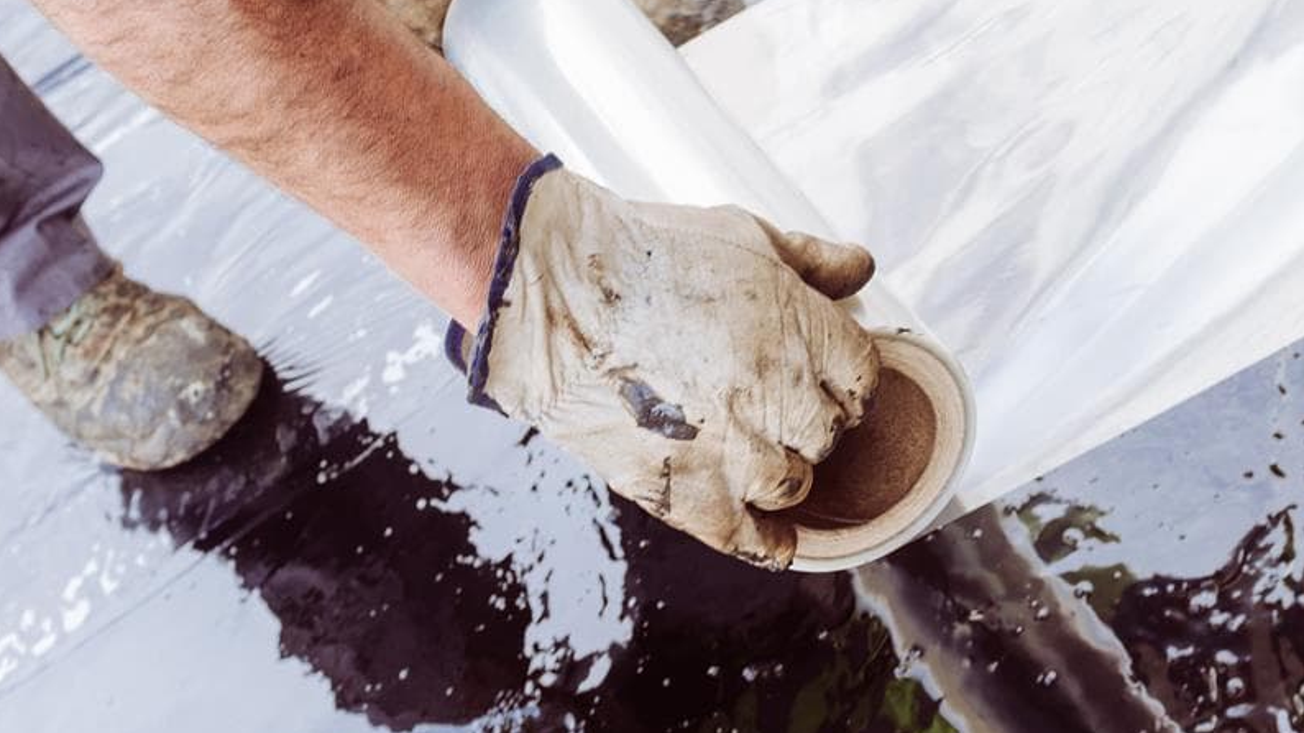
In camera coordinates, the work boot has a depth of fifty-five inches.
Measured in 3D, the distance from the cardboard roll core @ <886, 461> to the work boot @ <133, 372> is twenty-one inches.
